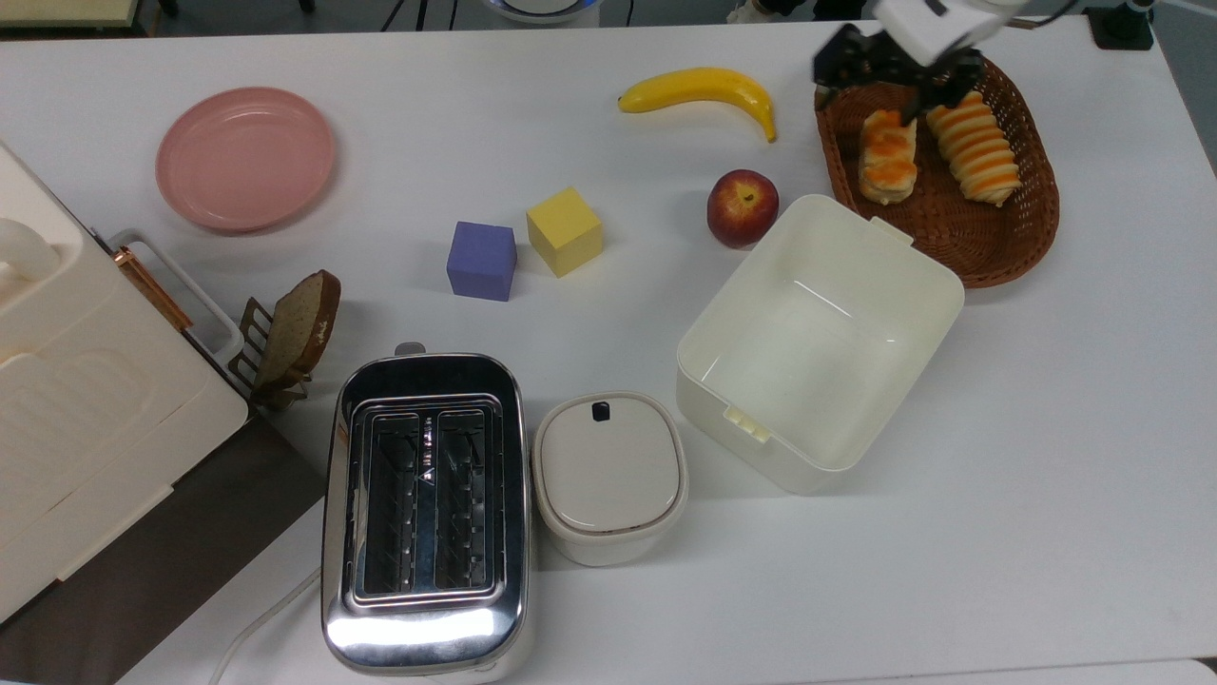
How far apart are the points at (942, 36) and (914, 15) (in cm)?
2.7
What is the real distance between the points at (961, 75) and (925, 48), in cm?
15.9
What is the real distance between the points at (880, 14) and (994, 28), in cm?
9.6
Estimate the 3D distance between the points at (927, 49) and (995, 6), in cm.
6.1
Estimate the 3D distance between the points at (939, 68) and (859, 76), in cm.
7.7
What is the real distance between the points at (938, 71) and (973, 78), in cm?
6.4
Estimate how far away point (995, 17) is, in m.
0.663
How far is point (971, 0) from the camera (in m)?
0.655
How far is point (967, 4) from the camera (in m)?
0.657
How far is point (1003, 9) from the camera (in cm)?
66.1
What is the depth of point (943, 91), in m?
0.828
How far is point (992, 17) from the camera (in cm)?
66.0
